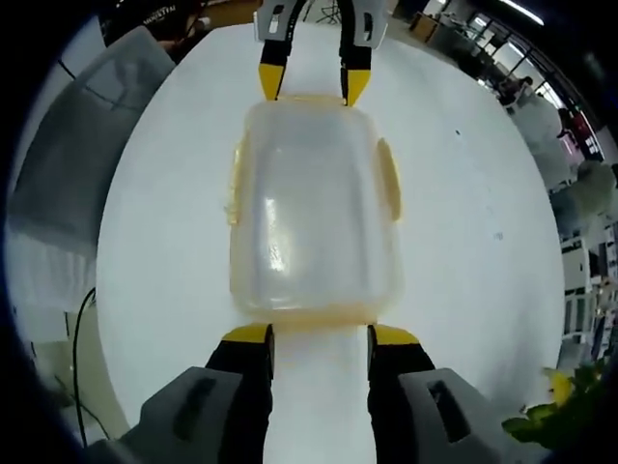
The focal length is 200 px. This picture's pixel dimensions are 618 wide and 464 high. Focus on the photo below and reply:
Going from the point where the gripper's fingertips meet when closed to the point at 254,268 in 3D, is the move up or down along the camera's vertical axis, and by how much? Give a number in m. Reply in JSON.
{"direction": "up", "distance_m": 0.026}

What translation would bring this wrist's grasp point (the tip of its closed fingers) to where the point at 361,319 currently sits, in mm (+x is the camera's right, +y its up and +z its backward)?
(31, -25, -53)

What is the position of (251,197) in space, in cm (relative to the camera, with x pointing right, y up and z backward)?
(-6.2, 3.6, -18.6)

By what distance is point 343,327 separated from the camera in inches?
6.97

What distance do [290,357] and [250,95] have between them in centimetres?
33.7

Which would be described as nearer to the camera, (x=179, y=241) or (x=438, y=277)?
(x=179, y=241)

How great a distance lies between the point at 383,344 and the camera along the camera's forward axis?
82 millimetres

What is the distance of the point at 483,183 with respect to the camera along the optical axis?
0.887 feet

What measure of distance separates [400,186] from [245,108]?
230mm

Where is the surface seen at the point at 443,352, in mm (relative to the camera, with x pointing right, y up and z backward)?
(153, -142, -183)

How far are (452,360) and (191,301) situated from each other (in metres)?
0.307

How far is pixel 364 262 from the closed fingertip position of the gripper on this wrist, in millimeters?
78

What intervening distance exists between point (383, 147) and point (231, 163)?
0.192 metres

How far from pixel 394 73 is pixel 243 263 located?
47.2 cm

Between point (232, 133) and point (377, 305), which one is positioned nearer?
point (377, 305)

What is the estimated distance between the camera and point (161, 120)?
0.687ft

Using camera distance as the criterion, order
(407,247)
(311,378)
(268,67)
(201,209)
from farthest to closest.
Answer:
1. (407,247)
2. (201,209)
3. (311,378)
4. (268,67)

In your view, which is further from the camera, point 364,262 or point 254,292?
point 364,262

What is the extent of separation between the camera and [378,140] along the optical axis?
246mm

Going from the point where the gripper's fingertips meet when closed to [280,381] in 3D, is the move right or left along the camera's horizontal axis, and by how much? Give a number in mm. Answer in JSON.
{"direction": "left", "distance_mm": 46}

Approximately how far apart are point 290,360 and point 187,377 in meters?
0.134

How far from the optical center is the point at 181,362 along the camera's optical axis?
142mm

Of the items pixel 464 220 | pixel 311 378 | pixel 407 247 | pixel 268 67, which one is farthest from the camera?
pixel 464 220

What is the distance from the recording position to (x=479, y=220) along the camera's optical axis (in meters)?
0.243

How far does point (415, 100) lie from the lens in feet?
0.986

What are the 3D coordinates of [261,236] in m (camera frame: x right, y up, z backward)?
(-0.051, -0.001, -0.181)

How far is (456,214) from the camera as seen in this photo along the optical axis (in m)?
0.236
